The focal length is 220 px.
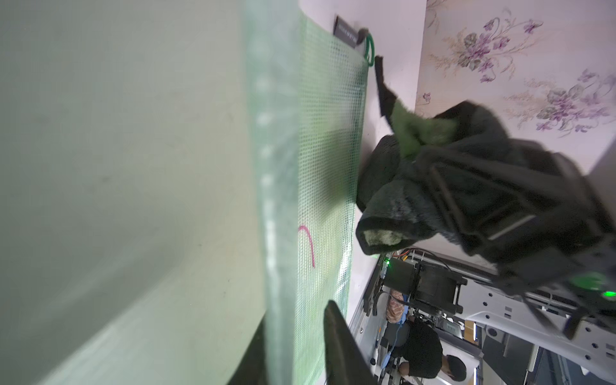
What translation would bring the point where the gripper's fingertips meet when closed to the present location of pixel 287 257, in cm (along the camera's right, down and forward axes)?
(-1.3, -0.4, 6.3)

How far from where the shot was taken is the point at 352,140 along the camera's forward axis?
8.27 inches

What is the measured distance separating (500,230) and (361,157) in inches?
5.17

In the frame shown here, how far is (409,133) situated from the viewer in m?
0.185

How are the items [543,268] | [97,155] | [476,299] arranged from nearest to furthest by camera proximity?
[97,155]
[543,268]
[476,299]

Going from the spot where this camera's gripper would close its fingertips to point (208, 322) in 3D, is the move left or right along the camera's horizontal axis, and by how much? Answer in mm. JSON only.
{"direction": "left", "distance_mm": 51}

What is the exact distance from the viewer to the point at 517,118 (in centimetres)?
50.0

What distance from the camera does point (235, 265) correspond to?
0.391 ft

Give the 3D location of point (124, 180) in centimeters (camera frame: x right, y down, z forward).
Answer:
(-5.9, -0.3, 7.0)

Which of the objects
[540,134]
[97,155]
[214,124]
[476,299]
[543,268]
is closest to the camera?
[97,155]

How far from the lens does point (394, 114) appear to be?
7.62 inches

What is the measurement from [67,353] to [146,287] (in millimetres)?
24

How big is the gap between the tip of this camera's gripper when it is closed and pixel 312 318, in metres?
0.136

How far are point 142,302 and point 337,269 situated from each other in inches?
7.84

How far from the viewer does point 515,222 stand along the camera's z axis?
0.142m

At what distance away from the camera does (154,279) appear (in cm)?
8.5

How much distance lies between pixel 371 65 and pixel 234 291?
0.721 feet

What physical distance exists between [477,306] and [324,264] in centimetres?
34.9

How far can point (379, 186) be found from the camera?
0.221 m

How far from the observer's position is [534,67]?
448 millimetres

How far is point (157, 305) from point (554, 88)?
28.59 inches

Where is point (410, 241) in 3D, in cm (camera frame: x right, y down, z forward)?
(9.3, 4.3, 19.1)

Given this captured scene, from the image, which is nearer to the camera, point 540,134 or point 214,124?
point 214,124

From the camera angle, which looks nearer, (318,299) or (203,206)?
(203,206)

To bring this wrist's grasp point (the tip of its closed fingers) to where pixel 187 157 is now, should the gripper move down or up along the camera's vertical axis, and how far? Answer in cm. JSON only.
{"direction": "up", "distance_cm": 6.2}

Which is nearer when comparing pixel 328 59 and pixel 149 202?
pixel 149 202

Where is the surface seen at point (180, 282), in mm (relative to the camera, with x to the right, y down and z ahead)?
(-55, 38, 94)
